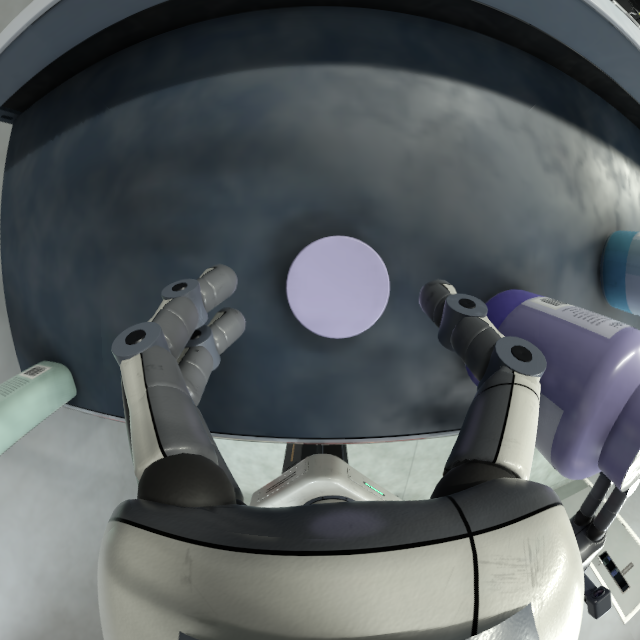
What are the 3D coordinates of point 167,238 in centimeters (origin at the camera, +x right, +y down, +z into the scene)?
(-10.7, -5.7, 17.0)

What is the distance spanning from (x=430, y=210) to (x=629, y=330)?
14.0 centimetres

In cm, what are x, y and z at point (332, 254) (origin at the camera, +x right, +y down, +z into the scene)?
(0.7, -3.7, 15.3)

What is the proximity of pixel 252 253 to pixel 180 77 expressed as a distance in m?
0.16

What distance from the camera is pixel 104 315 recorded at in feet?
0.60

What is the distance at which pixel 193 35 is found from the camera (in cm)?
12.4

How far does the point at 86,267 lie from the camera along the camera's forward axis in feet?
0.57

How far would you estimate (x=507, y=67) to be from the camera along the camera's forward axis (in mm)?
127

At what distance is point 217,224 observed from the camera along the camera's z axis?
0.17 metres

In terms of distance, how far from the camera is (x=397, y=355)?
7.49 inches

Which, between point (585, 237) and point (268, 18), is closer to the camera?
point (268, 18)

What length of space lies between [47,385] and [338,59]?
36.2 centimetres

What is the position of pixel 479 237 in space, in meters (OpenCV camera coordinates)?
(0.112, -0.058, 0.168)

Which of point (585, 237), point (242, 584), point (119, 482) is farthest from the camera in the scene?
point (119, 482)

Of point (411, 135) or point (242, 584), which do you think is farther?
point (411, 135)

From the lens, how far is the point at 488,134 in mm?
147

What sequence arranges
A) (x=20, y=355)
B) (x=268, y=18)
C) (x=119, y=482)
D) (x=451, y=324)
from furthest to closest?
(x=119, y=482)
(x=20, y=355)
(x=268, y=18)
(x=451, y=324)

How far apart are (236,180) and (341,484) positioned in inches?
23.15

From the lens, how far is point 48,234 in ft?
0.54

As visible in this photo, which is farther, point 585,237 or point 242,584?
point 585,237

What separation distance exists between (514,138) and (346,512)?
0.823 feet

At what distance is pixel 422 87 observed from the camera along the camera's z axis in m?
0.14

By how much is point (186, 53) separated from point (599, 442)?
35.1 cm
